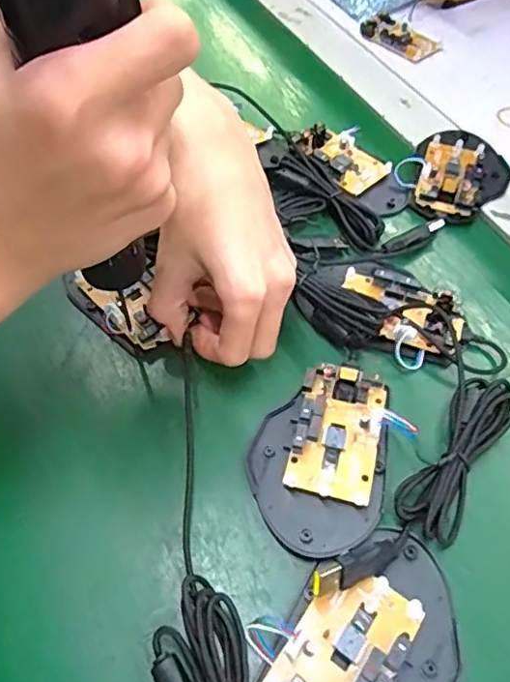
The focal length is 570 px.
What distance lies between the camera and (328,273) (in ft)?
1.311

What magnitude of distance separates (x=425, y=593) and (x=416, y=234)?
234 mm

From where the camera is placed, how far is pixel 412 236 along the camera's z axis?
0.405m

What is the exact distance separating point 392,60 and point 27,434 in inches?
18.47

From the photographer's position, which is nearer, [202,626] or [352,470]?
[202,626]

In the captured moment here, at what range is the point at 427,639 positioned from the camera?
0.267 m

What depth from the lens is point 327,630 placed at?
0.264 meters

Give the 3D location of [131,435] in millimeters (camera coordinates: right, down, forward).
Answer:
(-72, 55, 336)

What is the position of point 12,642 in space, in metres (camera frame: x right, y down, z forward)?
(-0.117, 0.144, 0.280)

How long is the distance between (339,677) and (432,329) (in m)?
0.197

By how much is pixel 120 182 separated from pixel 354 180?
286mm

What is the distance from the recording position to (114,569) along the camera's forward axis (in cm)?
29.9

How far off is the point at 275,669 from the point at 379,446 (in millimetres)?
119

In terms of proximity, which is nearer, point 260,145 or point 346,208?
point 346,208

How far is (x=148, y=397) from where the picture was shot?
34.5 centimetres

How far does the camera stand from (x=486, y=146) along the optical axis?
18.01 inches

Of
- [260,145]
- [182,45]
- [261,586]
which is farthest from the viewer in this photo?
[260,145]

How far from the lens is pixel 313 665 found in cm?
25.6

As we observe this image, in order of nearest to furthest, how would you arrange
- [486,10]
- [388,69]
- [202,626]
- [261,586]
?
1. [202,626]
2. [261,586]
3. [388,69]
4. [486,10]

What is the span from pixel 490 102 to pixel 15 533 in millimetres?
505

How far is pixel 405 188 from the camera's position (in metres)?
0.443

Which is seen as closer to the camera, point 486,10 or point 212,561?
point 212,561

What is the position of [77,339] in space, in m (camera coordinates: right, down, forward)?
(-0.115, -0.001, 0.371)
